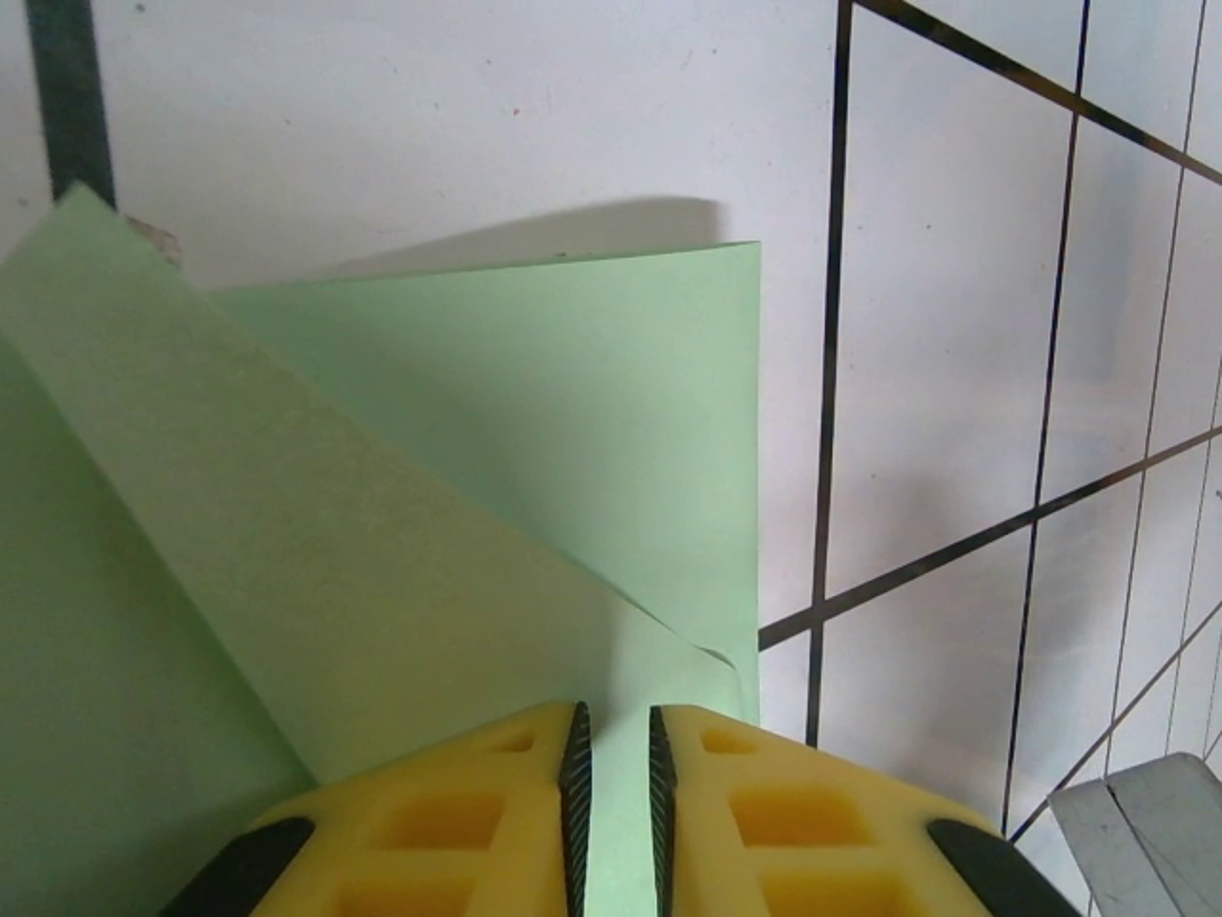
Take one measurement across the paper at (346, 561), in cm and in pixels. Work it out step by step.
Physical size ≈ 2.5 cm
Edge pixels: (255, 686), (416, 466)
Size in the image = √((416 − 255)² + (686 − 466)²) = 273 px
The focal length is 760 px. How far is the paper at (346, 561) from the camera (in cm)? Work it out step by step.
Distance from the camera = focal length × physical size / size in the image = 760 × 2.5 / 273 = 7.0 cm
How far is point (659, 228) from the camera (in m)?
0.094
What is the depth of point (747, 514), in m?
0.112
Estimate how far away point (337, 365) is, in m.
0.069
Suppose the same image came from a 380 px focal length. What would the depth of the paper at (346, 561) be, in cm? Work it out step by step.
Distance from the camera = focal length × physical size / size in the image = 380 × 2.5 / 273 = 3.5 cm
